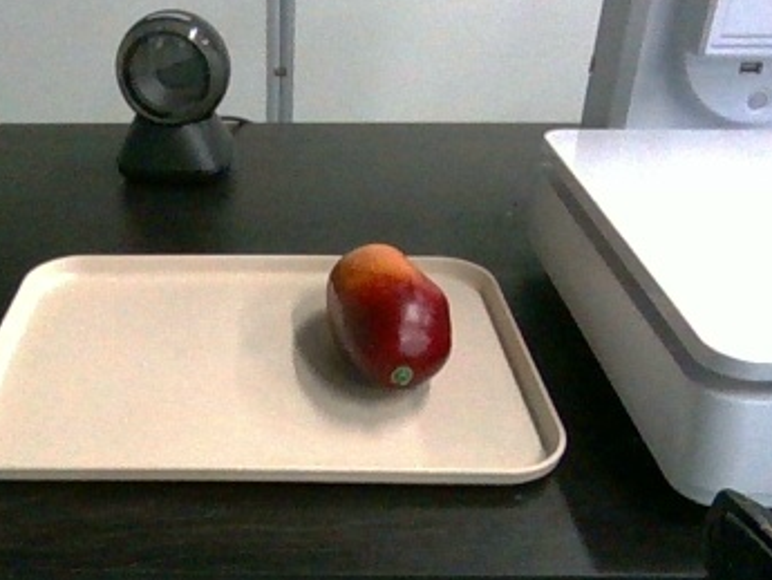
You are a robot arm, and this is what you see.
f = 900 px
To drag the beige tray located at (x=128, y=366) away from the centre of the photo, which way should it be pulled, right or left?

left

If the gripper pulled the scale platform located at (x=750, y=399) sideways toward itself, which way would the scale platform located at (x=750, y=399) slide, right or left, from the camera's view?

left

